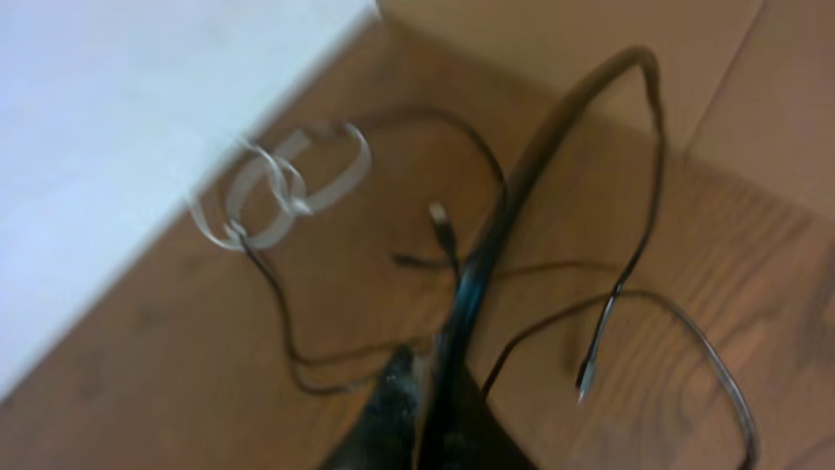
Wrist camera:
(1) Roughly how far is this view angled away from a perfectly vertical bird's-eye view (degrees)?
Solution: ~28°
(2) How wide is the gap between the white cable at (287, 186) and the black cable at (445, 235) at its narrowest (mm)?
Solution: ~92mm
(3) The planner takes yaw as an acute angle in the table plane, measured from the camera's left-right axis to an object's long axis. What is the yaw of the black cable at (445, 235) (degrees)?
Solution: ~73°
